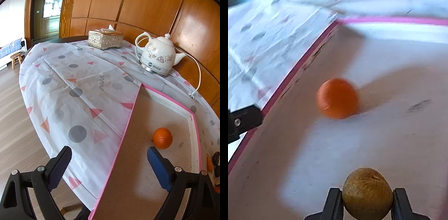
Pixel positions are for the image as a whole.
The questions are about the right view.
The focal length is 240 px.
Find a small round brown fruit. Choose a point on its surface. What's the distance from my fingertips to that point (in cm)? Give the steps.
Where the fingertips would meet: at (368, 197), depth ~ 12.9 cm
Small round brown fruit: at (368, 200), depth ~ 10.5 cm
Forward = object depth - fingertip depth = 10.5 - 12.9 = -2.4 cm
Right of the fingertips ~ 0.0 cm
Down from the fingertips ~ -0.5 cm
Distance = sqrt(forward**2 + right**2 + down**2) = sqrt((-2.4)**2 + 0.0**2 + (-0.5)**2) = 2.5 cm
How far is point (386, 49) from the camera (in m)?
0.283
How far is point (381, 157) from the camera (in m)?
0.203
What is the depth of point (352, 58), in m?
0.289
